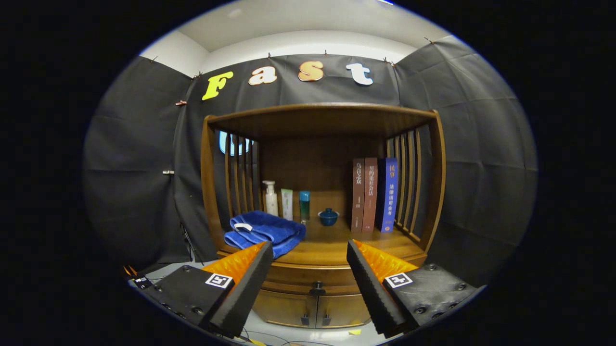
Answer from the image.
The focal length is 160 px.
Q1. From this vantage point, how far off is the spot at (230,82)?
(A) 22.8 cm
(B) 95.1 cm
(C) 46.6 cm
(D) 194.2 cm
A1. (B)

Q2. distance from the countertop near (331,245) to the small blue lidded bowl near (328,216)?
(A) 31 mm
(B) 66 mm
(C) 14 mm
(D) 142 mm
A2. (D)

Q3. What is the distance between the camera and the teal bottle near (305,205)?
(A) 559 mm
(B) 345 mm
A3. (A)

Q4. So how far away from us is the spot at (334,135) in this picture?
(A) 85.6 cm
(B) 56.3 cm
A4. (B)

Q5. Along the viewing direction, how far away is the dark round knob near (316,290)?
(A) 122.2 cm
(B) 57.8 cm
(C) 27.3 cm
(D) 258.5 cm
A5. (C)

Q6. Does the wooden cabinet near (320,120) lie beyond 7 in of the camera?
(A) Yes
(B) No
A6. (A)

